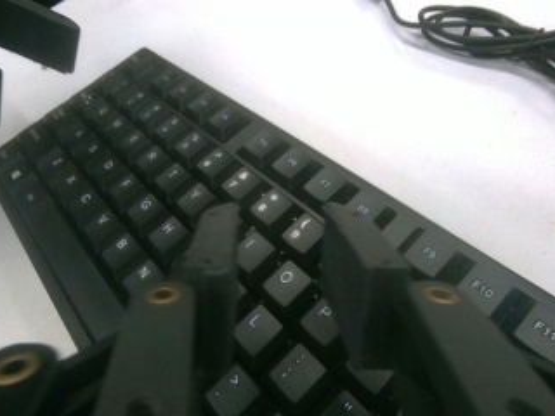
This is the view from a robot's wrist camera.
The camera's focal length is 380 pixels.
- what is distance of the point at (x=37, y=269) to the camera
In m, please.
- 0.163 meters
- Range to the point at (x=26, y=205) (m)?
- 0.181 meters
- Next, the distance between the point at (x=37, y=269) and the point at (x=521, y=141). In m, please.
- 0.231 meters
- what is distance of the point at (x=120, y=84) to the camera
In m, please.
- 0.225 meters
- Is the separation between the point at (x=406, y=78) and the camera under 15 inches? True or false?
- true
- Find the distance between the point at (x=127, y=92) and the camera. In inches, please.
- 8.6 inches
